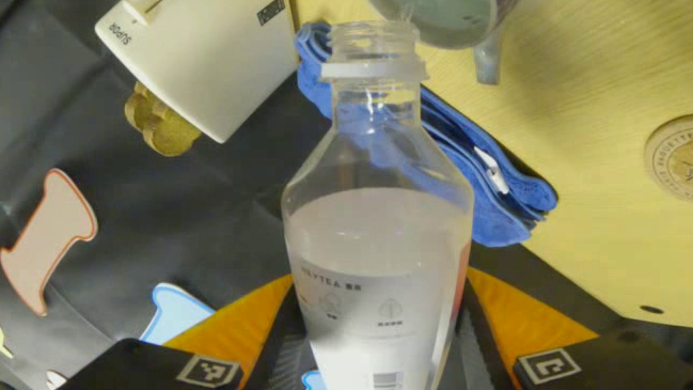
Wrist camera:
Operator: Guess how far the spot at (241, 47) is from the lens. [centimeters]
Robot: about 29.3 cm
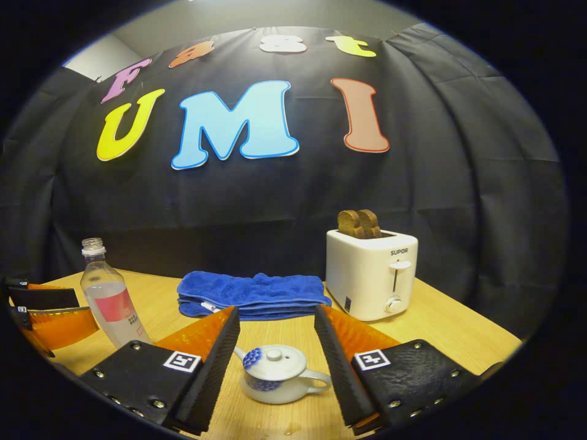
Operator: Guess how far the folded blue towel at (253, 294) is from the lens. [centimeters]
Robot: about 35.5 cm
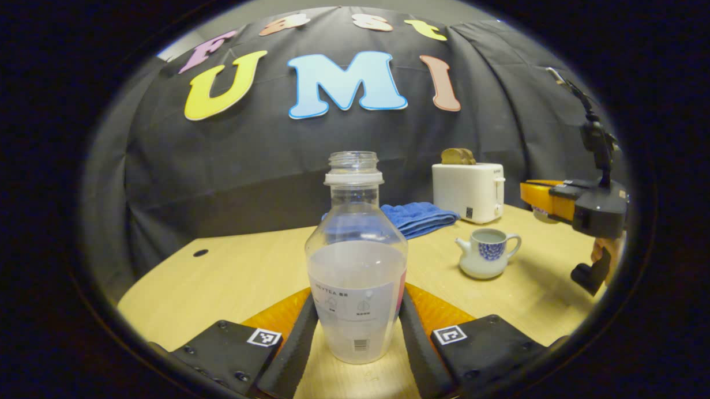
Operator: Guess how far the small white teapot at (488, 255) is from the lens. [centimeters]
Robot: about 20.2 cm
